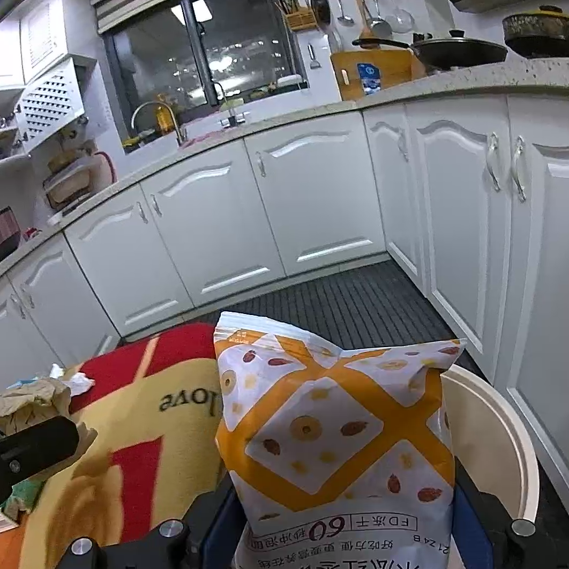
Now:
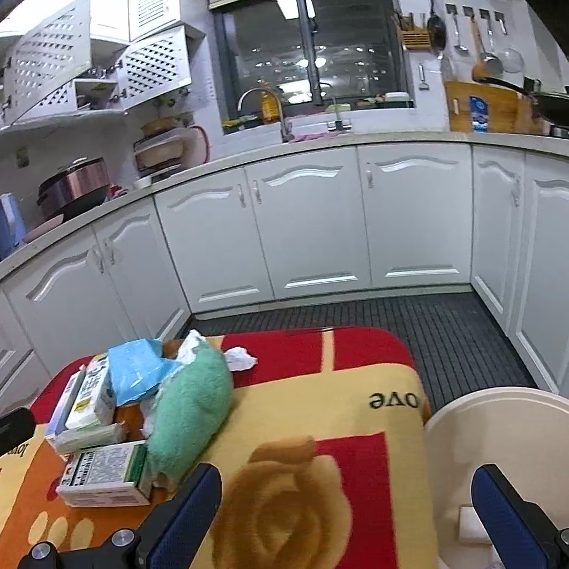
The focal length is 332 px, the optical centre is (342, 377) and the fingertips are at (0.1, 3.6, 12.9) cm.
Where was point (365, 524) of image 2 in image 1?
[130, 530]
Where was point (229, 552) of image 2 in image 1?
[52, 561]
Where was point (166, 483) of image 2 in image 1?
[23, 506]
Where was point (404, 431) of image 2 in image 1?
[182, 431]
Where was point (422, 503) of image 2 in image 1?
[184, 504]
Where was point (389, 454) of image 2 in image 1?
[161, 458]
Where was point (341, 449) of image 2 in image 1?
[128, 458]
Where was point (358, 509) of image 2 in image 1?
[127, 516]
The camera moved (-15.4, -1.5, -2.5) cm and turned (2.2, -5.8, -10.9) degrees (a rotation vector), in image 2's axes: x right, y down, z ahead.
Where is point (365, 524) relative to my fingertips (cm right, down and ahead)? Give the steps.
Same point in image 1: (130, 530)
Lens distortion: too large to triangulate
Depth by eye: about 20.3 cm
Right of the camera: about 1.5 cm
Down from the camera: about 9.7 cm
Offset = (right, down, depth) - fingertips = (1.5, 9.7, 20.3) - (0.1, 3.6, 12.9) = (1.4, 6.1, 7.4) cm
Would closing now pinch that exact spot? no
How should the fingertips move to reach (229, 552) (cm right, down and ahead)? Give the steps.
Same point in image 1: (52, 561)
Lens distortion: too large to triangulate
Depth by eye: about 19.4 cm
Right of the camera: about -7.7 cm
Down from the camera: about 11.9 cm
Offset = (right, down, depth) - fingertips = (-7.7, 11.9, 19.4) - (0.1, 3.6, 12.9) = (-7.8, 8.3, 6.5) cm
Would closing now pinch that exact spot? no
